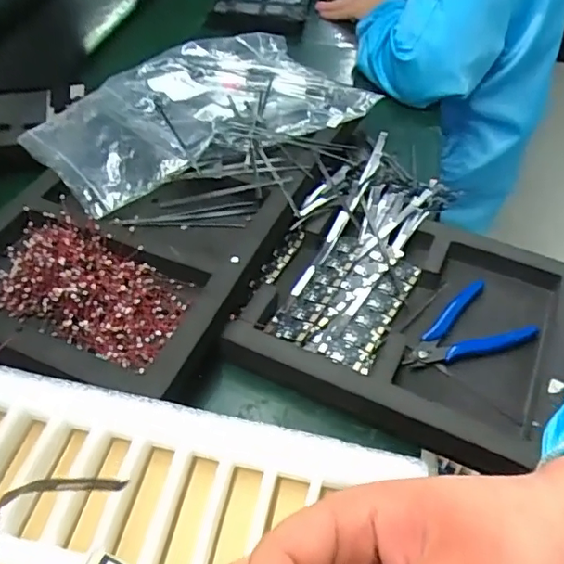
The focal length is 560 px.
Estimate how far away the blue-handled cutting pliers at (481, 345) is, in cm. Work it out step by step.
Edges: (483, 281), (410, 367)
True size across the line of sight ≈ 9.1 cm
Size in the image = sqrt((483 - 410)^2 + (367 - 281)^2) = 113 px
Depth = focal length * true size / size in the image = 560 * 9.1 / 113 = 45.1 cm
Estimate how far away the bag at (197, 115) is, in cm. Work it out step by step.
Edges: (82, 207), (379, 94)
True size across the line of sight ≈ 34.5 cm
Size in the image = sqrt((379 - 82)^2 + (207 - 94)^2) = 318 px
Depth = focal length * true size / size in the image = 560 * 34.5 / 318 = 60.8 cm
